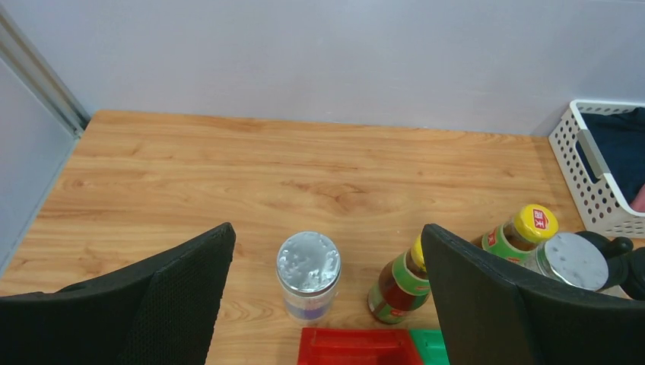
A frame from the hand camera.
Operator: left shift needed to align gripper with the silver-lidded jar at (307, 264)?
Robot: Yes.
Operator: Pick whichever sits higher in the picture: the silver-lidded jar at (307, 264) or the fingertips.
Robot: The fingertips.
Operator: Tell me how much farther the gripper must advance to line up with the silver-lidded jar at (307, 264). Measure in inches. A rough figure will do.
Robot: 2 in.
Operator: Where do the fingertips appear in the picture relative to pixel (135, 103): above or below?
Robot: Below.
